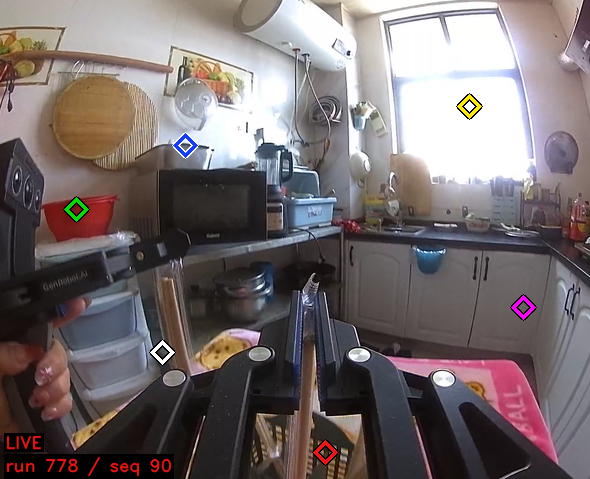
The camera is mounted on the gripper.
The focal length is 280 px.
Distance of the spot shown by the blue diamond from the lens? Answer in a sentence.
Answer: The estimated depth of the spot shown by the blue diamond from the camera is 84.5 centimeters.
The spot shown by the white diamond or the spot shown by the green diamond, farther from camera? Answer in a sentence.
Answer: Seen from the camera, of the spot shown by the white diamond and the spot shown by the green diamond the further one is the spot shown by the white diamond.
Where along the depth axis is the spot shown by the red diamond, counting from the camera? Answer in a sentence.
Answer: The range from the camera to the spot shown by the red diamond is 25.3 centimeters.
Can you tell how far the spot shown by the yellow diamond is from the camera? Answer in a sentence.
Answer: In this image, the depth of the spot shown by the yellow diamond is roughly 161.3 centimeters.
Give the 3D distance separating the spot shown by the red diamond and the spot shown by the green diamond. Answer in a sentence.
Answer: The straight-line distance between the spot shown by the red diamond and the spot shown by the green diamond is 82.8 centimeters.
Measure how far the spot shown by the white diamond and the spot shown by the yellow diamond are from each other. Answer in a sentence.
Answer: As the crow flies, the spot shown by the white diamond to the spot shown by the yellow diamond is 244.1 centimeters.
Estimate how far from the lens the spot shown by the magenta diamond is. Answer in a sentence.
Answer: In camera coordinates, the spot shown by the magenta diamond has a depth of 104.8 centimeters.
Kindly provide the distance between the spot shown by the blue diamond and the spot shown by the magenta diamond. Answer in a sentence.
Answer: The direct distance between the spot shown by the blue diamond and the spot shown by the magenta diamond works out to 174.2 centimeters.
